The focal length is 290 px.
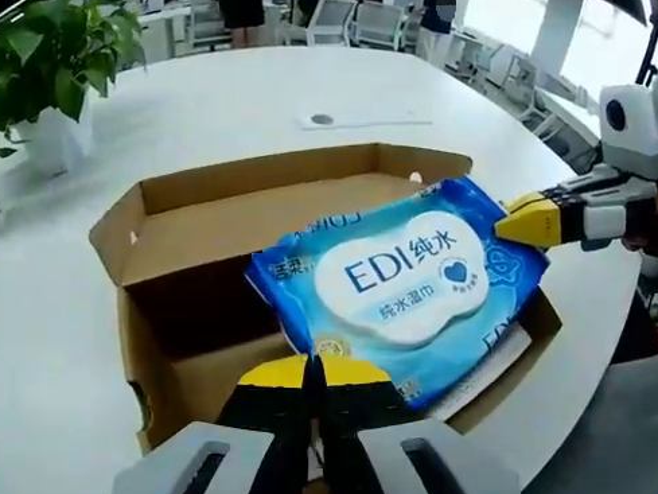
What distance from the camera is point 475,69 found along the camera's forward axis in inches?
139.78

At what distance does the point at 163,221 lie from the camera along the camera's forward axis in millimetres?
244

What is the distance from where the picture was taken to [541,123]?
1.660 meters

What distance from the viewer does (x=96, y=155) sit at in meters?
0.346

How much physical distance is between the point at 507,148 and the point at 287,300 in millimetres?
651

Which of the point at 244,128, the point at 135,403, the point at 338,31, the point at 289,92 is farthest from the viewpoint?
the point at 338,31

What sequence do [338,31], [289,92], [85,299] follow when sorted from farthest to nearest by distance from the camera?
[338,31], [289,92], [85,299]

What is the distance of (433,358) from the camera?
0.436 ft

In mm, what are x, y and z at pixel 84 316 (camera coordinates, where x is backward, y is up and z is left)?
(-201, -76, 244)

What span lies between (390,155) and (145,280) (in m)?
0.303

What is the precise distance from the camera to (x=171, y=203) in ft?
0.890

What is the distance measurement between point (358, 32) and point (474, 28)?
315.6cm

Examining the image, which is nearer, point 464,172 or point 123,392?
point 123,392

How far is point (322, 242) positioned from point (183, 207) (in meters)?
0.195

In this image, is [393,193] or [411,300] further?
[393,193]

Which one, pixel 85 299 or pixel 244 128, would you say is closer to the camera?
pixel 85 299

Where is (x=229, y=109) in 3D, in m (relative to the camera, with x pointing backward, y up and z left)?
(-0.462, 0.254, 0.184)

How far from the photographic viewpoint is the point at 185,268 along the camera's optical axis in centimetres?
16.0

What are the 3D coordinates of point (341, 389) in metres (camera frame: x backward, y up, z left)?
(-0.080, -0.044, -0.004)

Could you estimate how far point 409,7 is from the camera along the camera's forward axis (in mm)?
2565

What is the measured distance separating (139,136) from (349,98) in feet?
1.404

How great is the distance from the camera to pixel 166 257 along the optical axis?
0.173 metres

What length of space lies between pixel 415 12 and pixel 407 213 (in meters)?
3.827
